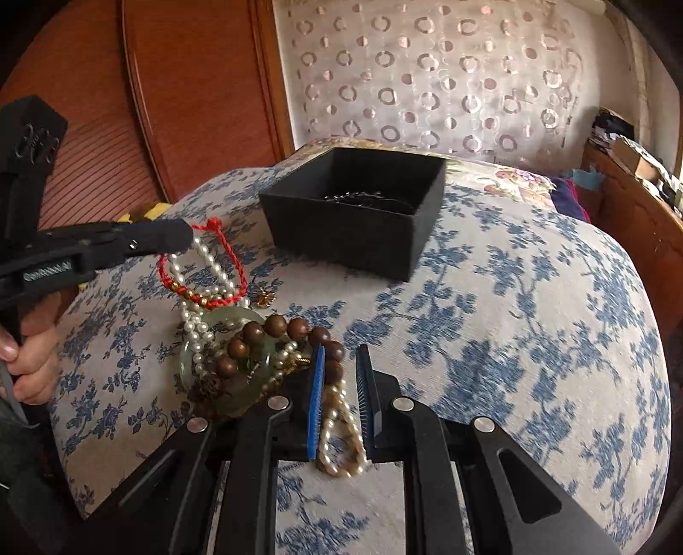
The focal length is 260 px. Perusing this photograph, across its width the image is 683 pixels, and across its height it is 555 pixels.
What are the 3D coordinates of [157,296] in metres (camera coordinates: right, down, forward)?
(-0.179, 0.009, 0.213)

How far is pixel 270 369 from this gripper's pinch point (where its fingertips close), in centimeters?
4.1

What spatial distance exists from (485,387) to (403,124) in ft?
6.94

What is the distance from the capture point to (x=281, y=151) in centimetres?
132.3

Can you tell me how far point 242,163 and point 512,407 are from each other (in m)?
1.30

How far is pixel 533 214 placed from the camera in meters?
0.24

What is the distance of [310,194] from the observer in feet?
0.83

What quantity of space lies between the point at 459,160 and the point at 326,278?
126.5 cm

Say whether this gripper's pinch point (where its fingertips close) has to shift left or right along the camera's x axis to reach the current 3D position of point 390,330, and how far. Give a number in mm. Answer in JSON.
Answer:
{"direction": "right", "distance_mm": 31}

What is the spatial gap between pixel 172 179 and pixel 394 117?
1674 mm

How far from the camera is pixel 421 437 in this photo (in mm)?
61

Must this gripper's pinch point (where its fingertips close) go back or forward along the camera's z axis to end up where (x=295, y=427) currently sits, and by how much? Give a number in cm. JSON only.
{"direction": "back", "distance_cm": 5.8}

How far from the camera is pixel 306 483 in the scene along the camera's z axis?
0.10 meters

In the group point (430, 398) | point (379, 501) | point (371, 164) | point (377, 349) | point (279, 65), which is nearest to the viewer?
point (379, 501)

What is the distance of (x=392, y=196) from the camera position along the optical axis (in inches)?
10.25

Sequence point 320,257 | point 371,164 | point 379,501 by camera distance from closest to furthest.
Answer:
point 379,501 → point 320,257 → point 371,164

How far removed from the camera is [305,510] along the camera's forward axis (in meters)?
0.09

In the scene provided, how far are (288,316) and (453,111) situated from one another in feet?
6.71

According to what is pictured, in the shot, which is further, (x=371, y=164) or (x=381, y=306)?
(x=371, y=164)

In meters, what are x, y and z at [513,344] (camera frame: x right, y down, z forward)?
(0.112, 0.037, 0.141)

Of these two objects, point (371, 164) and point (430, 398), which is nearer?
point (430, 398)

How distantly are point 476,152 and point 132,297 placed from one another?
2163 millimetres

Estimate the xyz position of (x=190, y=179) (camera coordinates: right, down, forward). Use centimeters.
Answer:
(-59.1, -42.5, 85.1)

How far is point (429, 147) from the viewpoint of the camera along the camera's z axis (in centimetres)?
176.7

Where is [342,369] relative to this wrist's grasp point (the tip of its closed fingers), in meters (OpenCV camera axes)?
(0.000, 0.007, 0.007)

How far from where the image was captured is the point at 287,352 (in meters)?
0.14
